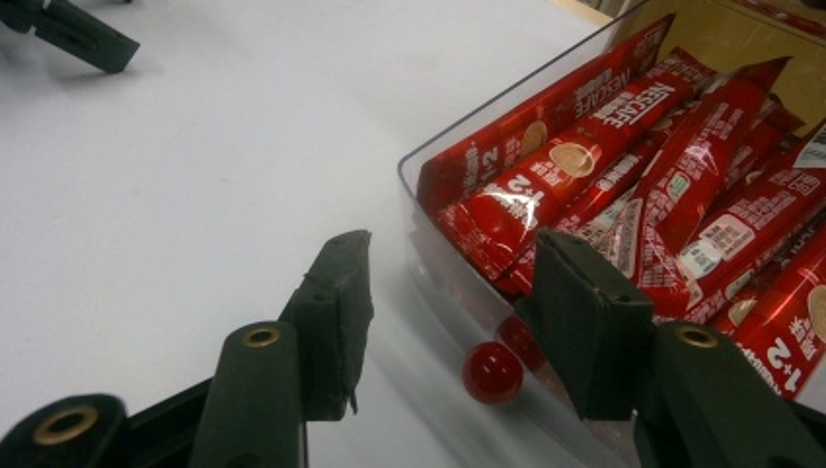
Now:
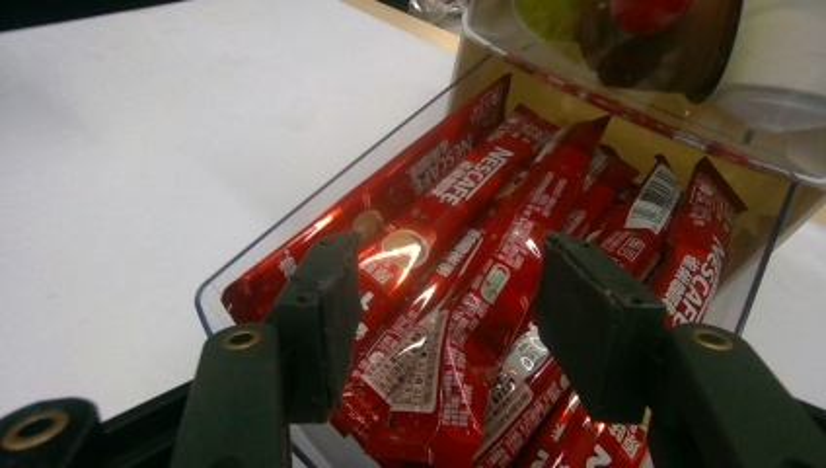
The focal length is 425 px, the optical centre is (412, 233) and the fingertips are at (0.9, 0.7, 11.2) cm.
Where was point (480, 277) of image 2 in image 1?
[665, 179]
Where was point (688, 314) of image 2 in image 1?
out of view
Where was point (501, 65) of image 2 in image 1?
[667, 3]
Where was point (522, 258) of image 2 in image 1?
[700, 172]
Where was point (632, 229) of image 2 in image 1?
[802, 168]
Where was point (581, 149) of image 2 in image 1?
[757, 84]
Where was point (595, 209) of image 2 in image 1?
[760, 148]
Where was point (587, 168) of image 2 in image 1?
[760, 105]
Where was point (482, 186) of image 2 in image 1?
[644, 114]
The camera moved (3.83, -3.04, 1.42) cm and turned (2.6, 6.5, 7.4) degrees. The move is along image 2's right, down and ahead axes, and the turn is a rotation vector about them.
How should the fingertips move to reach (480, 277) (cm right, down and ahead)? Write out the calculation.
Same point in image 1: (665, 179)
Lens distortion: small
With the camera's turn undone = (665, 179) rotated by (-2.6, -6.5, -7.4) degrees = (595, 174)
Shift in x = 595 - 480 = 115 px
Pixels from centre = 595 - 412 = 183 px
Depth = (focal length * move right - pixels from centre * move ahead) / shift = (425 * 3.83 - 183 * 1.42) / 115 = (1627.75 - 259.86) / 115 = 1367.89 / 115 = 11.9 cm
Right of the camera = (x - centre x) * depth / focal length = (480 - 412) * 11.9 / 425 = 1.9 cm
Down from the camera = (y - centre y) * depth / focal length = (277 - 233) * 11.9 / 425 = 1.2 cm
Offset = (right, down, depth) - fingertips = (1.9, 1.2, 11.9) - (0.9, 0.7, 11.2) = (1.0, 0.5, 0.7) cm
Would the fingertips close on that exact spot? yes
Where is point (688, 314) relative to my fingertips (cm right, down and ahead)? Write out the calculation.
Same point in image 1: out of view, so can't triangulate
Estimated depth ~ 12.4 cm
Right of the camera = (x - centre x) * depth / focal length = (688 - 412) * 12.4 / 425 = 8.1 cm
Down from the camera = (y - centre y) * depth / focal length = (314 - 233) * 12.4 / 425 = 2.4 cm
Offset = (right, down, depth) - fingertips = (8.1, 2.4, 12.4) - (0.9, 0.7, 11.2) = (7.2, 1.7, 1.2) cm
Would the fingertips close on that exact spot? no
